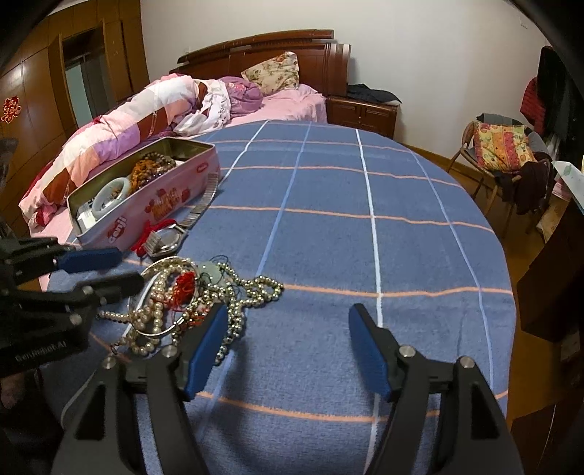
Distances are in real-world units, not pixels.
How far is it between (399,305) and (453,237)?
0.107m

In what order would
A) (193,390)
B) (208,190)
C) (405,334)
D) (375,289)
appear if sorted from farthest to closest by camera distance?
(208,190), (375,289), (405,334), (193,390)

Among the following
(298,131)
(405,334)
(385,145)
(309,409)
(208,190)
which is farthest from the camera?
(298,131)

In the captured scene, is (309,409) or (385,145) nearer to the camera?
(309,409)

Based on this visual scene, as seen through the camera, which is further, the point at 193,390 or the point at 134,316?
the point at 134,316

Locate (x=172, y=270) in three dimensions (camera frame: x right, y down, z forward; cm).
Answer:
(-9.1, 1.7, 16.7)

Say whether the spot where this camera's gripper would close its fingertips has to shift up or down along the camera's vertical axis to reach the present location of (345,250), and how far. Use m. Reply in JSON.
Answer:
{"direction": "up", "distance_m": 0.036}

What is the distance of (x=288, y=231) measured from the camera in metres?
0.202

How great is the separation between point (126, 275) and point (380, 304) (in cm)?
17.6

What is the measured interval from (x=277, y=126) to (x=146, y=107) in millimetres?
782

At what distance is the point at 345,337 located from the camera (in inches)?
5.13

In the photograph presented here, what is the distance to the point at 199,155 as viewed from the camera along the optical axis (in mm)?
231

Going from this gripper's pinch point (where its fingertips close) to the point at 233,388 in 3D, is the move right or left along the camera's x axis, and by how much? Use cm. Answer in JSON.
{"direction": "left", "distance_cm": 3.1}

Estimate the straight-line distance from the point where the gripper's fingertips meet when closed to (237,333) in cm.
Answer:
3.6

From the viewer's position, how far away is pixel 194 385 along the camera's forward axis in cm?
6.5

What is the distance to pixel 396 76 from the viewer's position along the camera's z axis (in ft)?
4.102

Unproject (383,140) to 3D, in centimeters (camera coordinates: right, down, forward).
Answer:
(17.5, -19.2, 33.4)

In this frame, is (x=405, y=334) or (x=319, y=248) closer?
(x=405, y=334)

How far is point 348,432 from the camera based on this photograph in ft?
0.282

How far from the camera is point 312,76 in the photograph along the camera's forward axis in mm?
1359

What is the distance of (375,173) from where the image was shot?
260mm

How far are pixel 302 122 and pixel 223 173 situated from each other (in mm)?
227

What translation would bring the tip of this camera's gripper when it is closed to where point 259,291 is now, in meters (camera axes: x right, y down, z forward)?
(-0.019, -0.007, 0.028)

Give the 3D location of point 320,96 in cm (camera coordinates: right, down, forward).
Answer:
(26.8, -113.0, 136.0)

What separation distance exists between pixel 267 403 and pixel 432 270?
15.7 centimetres

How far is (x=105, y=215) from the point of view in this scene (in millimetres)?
163

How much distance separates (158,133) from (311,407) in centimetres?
115.6
